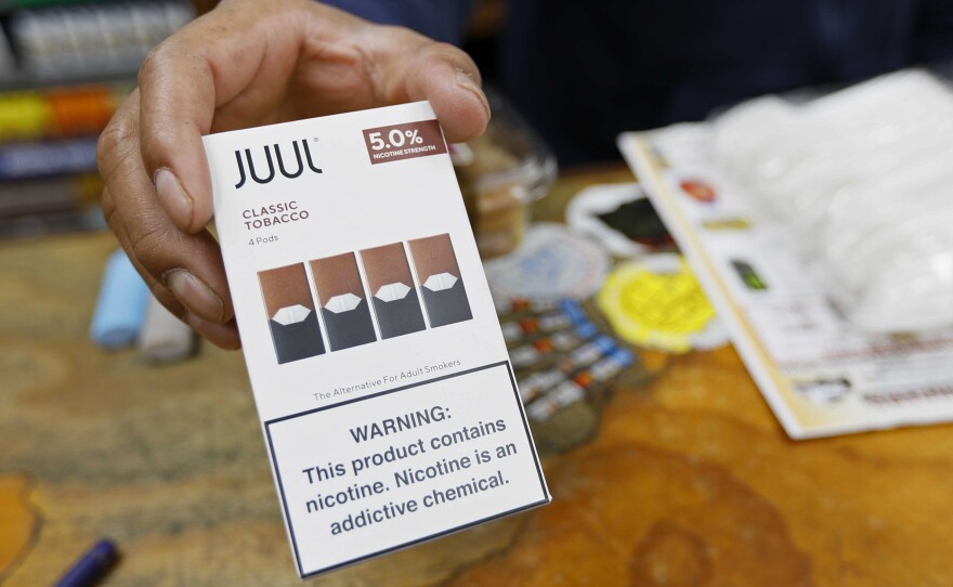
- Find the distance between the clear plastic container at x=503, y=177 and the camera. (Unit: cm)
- about 39.3 centimeters
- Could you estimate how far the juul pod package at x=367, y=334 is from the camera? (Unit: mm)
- about 248 millimeters
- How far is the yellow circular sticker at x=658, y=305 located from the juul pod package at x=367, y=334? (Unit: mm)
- about 177 millimeters
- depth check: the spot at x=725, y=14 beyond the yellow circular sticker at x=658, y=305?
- yep
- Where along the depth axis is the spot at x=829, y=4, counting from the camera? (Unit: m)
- about 0.490 meters
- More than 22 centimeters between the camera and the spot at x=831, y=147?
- yep
